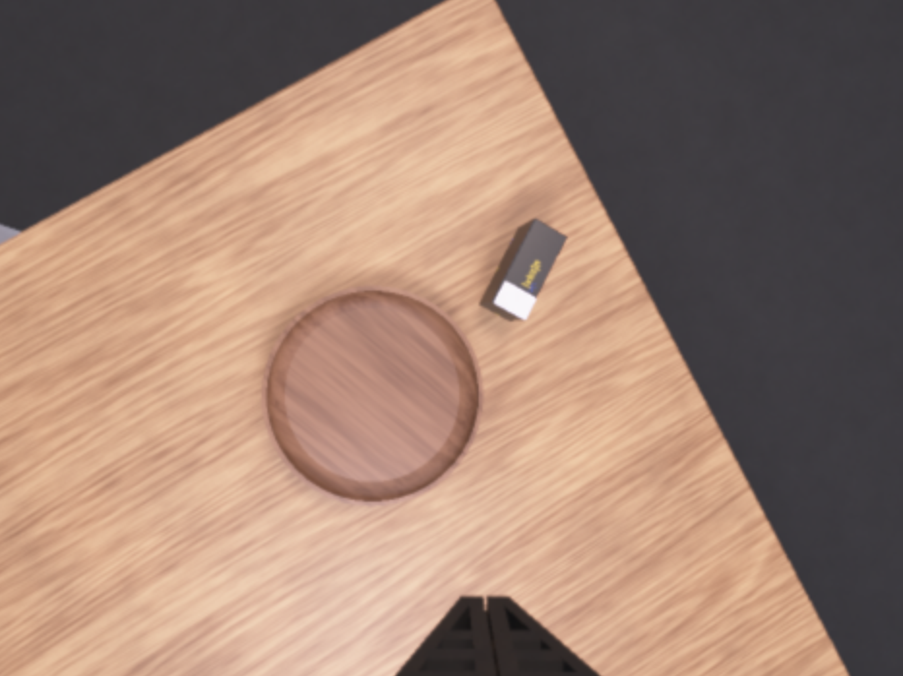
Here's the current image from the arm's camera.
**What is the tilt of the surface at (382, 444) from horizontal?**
0 degrees

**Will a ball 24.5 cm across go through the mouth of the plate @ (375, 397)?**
no

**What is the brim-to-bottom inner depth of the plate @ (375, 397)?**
1.3 cm

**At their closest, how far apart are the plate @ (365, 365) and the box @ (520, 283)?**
2.1 cm

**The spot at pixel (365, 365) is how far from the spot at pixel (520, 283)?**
10.7 cm

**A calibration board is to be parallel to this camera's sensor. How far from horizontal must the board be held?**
10 degrees

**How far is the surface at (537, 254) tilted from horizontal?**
0 degrees

